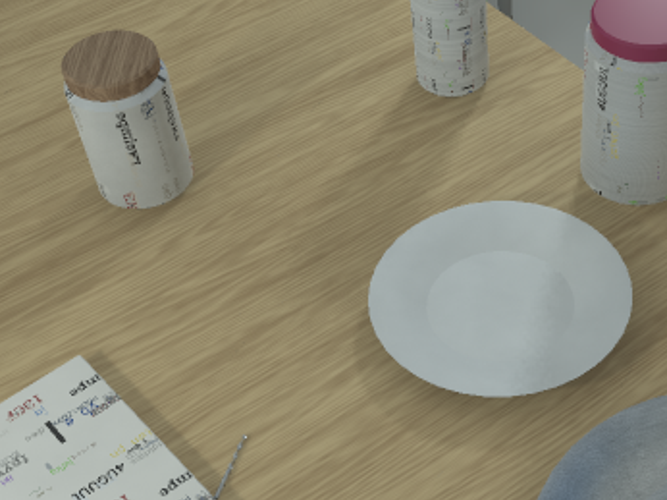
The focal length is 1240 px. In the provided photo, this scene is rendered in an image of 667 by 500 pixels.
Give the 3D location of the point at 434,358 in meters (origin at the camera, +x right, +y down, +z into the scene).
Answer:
(0.067, 0.071, 0.815)

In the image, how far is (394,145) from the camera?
0.987m

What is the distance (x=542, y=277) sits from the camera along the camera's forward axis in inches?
34.02

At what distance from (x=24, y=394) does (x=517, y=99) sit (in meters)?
0.449

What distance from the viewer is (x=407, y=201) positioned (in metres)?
0.940

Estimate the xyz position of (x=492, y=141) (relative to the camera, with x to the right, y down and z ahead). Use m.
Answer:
(0.126, -0.086, 0.977)

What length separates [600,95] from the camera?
850 millimetres

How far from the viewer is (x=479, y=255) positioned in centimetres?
88.6

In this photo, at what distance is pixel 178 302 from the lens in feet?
2.937

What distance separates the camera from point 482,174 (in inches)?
37.47

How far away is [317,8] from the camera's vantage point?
113.0 centimetres

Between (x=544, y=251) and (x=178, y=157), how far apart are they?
0.284 m
